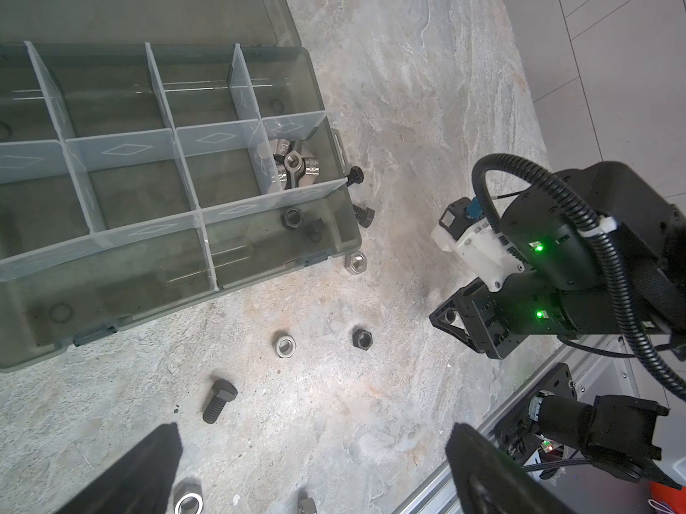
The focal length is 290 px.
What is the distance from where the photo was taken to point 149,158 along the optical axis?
248mm

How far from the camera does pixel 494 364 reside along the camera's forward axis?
18.22 inches

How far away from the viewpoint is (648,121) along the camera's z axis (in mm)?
525

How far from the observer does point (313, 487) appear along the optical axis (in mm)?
299

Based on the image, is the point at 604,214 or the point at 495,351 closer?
the point at 604,214

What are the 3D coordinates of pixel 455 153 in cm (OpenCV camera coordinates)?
(16.9, -14.6, 47.0)

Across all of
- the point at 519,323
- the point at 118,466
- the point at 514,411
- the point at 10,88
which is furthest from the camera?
the point at 514,411

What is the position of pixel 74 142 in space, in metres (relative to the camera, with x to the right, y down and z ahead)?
(-0.189, -0.076, 0.189)

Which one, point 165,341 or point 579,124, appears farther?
point 579,124

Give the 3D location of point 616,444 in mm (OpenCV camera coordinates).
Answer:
(334, 216, 378)

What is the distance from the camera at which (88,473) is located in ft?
0.68

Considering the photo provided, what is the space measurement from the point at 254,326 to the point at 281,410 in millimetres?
89

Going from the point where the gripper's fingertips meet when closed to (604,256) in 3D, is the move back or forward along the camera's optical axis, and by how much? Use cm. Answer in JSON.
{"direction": "forward", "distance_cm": 11.4}

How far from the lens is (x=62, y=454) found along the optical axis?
0.658ft

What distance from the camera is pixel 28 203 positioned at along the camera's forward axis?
209 millimetres

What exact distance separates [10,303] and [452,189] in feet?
1.66

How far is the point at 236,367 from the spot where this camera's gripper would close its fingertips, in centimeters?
21.4

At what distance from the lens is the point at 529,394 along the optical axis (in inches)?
18.77

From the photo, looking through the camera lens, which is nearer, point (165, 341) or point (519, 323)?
point (165, 341)

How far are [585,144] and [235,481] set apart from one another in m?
0.74

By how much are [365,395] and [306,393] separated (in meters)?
0.08

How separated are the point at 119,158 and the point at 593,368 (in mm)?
785

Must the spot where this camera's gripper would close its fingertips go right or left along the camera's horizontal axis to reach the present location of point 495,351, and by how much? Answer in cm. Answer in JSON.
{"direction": "right", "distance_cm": 16.4}

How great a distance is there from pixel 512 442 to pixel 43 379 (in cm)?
56.7

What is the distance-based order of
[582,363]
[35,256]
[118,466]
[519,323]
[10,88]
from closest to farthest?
1. [118,466]
2. [35,256]
3. [10,88]
4. [519,323]
5. [582,363]

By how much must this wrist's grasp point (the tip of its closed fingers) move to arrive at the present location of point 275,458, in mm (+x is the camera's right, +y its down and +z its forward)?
(-60, 140, 192)

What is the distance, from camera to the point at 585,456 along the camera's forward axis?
0.41m
